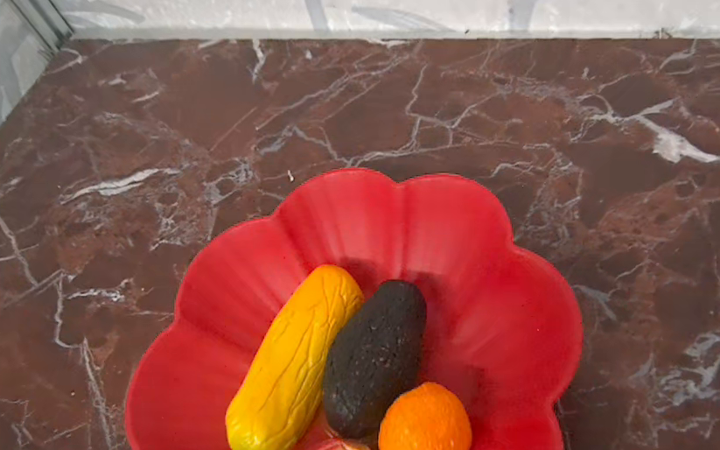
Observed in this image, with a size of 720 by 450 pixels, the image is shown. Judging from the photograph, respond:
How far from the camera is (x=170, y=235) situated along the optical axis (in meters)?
0.490

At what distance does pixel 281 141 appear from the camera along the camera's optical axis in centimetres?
51.4

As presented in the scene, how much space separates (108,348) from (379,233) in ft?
0.726

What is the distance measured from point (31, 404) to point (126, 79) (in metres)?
0.340

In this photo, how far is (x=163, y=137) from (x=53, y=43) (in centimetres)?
32.4

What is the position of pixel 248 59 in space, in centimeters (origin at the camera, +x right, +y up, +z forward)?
(-11.1, 15.2, 59.6)

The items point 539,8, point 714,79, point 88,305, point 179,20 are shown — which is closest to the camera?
point 714,79

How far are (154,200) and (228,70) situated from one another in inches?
6.00

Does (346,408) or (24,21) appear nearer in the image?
(346,408)

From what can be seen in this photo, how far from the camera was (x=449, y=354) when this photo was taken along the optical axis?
355 millimetres

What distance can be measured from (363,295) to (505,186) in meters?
0.128

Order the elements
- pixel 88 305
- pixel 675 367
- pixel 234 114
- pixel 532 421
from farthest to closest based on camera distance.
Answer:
pixel 234 114 → pixel 88 305 → pixel 675 367 → pixel 532 421

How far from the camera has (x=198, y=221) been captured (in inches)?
19.25

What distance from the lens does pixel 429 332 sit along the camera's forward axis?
367 millimetres

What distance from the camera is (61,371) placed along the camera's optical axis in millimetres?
444

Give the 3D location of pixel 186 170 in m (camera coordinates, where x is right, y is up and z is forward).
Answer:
(-0.154, 0.044, 0.530)

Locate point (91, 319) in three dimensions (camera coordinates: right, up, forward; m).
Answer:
(-0.209, -0.070, 0.464)

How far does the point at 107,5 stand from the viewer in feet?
2.387

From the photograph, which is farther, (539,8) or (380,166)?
(539,8)

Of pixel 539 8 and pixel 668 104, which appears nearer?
pixel 668 104

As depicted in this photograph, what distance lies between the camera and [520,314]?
326 mm

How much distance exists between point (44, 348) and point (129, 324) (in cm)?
7.4

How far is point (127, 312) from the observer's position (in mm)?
457
